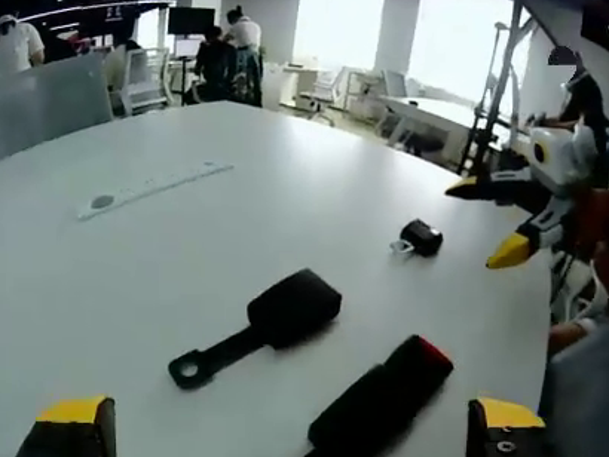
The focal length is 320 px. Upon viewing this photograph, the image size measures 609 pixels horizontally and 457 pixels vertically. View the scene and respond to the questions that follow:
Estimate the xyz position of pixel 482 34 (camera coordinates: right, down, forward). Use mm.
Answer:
(2482, -2720, 3257)

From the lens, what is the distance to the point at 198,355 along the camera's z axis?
0.218 m

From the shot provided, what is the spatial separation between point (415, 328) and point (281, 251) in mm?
168

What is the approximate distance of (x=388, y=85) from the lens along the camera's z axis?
8.133 ft

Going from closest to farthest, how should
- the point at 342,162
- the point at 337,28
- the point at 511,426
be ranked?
the point at 511,426
the point at 342,162
the point at 337,28

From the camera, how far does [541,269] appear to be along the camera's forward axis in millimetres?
409

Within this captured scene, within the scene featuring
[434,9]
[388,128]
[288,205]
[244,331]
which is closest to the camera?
[244,331]

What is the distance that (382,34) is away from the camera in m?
4.037

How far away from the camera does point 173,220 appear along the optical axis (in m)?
0.377

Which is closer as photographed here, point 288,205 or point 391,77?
point 288,205

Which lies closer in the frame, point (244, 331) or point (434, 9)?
point (244, 331)

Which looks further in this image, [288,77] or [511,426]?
[288,77]

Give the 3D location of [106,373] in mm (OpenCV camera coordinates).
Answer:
(-154, 111, 191)

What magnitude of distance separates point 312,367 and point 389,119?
100.09 inches

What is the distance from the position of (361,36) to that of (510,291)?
16.372 ft

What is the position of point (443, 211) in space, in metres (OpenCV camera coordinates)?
(0.245, -0.032, 0.518)

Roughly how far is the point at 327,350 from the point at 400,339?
0.073m

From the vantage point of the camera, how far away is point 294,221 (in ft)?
1.358

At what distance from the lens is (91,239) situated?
0.318 m

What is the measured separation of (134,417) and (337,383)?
15.7cm

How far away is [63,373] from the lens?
17.8 cm

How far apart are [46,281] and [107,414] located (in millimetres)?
270

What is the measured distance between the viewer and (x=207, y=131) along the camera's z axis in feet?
2.376
